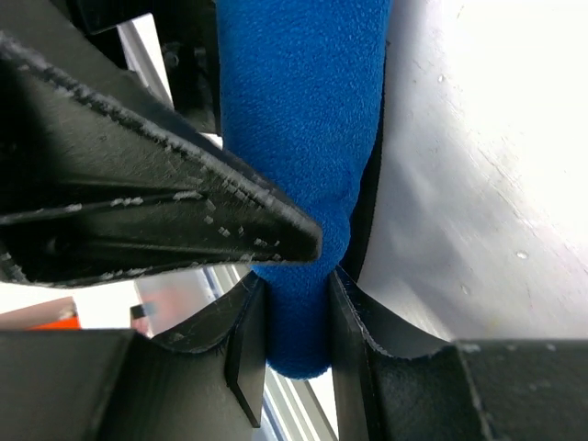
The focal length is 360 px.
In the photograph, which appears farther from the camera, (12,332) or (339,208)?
(339,208)

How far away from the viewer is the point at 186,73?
157 millimetres

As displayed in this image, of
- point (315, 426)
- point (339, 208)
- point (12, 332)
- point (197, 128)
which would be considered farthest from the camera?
point (315, 426)

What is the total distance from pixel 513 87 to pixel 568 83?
0.014 m

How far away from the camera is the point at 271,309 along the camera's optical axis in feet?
0.410

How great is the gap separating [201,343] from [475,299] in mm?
99

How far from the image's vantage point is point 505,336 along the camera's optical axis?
0.393 ft

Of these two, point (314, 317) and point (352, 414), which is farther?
point (314, 317)

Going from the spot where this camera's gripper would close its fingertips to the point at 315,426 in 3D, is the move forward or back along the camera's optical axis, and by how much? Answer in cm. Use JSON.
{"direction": "forward", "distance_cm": 9.3}

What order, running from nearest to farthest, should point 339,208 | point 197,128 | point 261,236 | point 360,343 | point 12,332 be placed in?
1. point 12,332
2. point 360,343
3. point 261,236
4. point 339,208
5. point 197,128

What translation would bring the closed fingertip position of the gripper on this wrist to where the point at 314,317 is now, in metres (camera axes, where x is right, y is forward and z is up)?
(0.006, -0.022, -0.014)

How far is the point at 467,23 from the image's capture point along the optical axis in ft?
0.356

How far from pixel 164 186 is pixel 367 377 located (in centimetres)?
6.3

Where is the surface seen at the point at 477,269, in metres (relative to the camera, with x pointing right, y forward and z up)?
(0.060, 0.123, -0.015)

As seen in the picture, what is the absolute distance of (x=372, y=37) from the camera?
10.5cm

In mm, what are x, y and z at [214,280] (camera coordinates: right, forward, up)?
(-83, 345, -52)

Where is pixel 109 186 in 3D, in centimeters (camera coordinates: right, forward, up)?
(-4.7, 8.9, 1.0)

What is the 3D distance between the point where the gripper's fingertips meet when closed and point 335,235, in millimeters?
33

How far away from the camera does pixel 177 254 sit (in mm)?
103

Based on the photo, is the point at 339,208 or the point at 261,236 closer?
the point at 261,236

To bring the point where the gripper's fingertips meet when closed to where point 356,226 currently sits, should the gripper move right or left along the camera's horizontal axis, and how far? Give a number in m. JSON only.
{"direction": "right", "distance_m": 0.025}

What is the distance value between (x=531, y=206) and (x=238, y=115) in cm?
9.1

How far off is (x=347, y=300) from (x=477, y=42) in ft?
0.282

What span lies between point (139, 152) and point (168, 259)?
0.034 m

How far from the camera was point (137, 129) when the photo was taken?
7.7 cm

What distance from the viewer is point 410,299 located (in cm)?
15.1

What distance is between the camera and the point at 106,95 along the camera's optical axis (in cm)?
7.4
